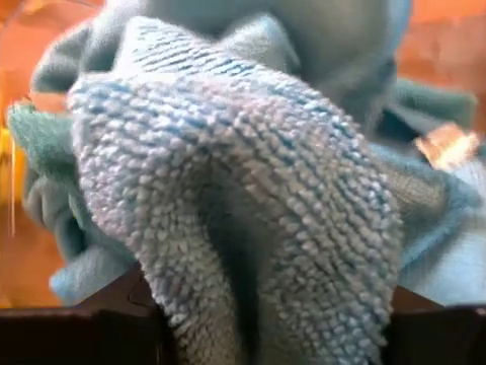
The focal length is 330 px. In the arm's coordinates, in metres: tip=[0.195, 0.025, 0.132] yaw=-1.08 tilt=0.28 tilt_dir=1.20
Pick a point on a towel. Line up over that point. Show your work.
Towel: pixel (233, 184)
Where the gripper would land: (240, 239)
Offset right in the image ≈ 0.002 m
Offset up in the image ≈ 0.026 m
Image right, in the arm's axes = (cos(yaw), sin(yaw)) = (cos(-1.08), sin(-1.08)) = (0.471, -0.882)
Image up, in the arm's axes = (-sin(yaw), cos(yaw)) = (0.882, 0.471)
Move = offset right * image right + offset up * image up = 0.002 * (0.471, -0.882) + 0.026 * (0.882, 0.471) = (0.024, 0.010) m
New position = tip + move = (0.195, 0.025) + (0.024, 0.010) = (0.219, 0.035) m
Distance to move = sqrt(0.024^2 + 0.010^2) = 0.026 m
Lined up already (within 0.02 m)? 0.026 >= 0.02, so no
